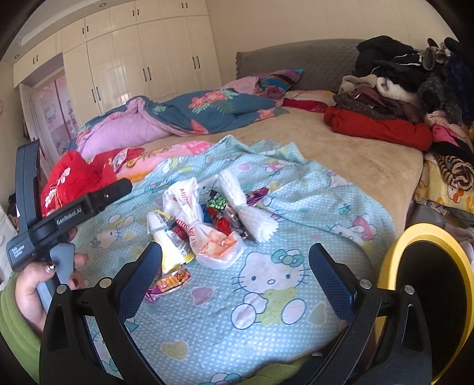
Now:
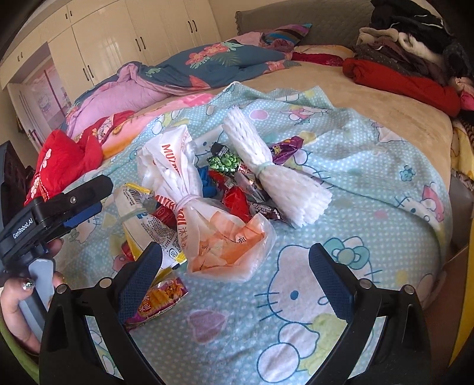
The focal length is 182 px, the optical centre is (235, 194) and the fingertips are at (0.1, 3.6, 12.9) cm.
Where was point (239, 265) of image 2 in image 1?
[222, 257]
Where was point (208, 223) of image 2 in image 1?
[207, 235]
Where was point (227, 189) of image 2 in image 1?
[218, 218]
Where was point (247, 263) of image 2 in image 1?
[226, 256]
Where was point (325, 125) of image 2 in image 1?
[290, 176]
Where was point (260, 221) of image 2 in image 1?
[234, 235]
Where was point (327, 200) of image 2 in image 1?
[275, 226]
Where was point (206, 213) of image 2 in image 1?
[206, 230]
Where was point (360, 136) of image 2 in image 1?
[315, 184]
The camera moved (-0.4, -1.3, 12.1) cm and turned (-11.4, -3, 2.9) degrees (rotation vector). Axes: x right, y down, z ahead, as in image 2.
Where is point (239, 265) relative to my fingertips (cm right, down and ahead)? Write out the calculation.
Match in image 1: (222, 257)
Lens distortion: small
Without the rotation = (222, 257) rotated by (11.4, 3, -2.9) degrees = (234, 219)
Shift in y = 219 - 265 = -46 px
Pixels from centre = 219 - 194 = 25 px
Depth = (focal length · move down - pixels from centre · move ahead) / shift = (182 · (-1.3) - 25 · 12.1) / (-46) = (-236.6 - 302.5) / (-46) = -539.1 / (-46) = 11.7 cm
Right of the camera ≈ 0.3 cm
Down from the camera ≈ 4.8 cm
Offset = (right, down, depth) - fingertips = (0.3, 4.8, 11.7) - (0.1, 3.6, 12.9) = (0.2, 1.2, -1.2) cm
If I closed now, would that point be between the fingertips? yes
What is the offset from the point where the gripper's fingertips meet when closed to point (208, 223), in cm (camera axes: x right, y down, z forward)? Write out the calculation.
Match in image 1: (207, 235)
Lens distortion: small
Without the rotation = (207, 235) rotated by (11.4, 3, -2.9) degrees = (218, 199)
Shift in y = 199 - 223 = -24 px
Pixels from centre = 199 - 194 = 5 px
Depth = (focal length · move down - pixels from centre · move ahead) / shift = (182 · (-1.3) - 5 · 12.1) / (-24) = (-236.6 - 60.5) / (-24) = -297.1 / (-24) = 12.4 cm
Right of the camera = (x - centre x) · depth / focal length = (208 - 235) · 12.4 / 182 = -1.8 cm
Down from the camera = (y - centre y) · depth / focal length = (223 - 194) · 12.4 / 182 = 2.0 cm
Offset = (right, down, depth) - fingertips = (-1.8, 2.0, 12.4) - (0.1, 3.6, 12.9) = (-1.9, -1.6, -0.5) cm
If I closed now, would that point be between the fingertips? maybe
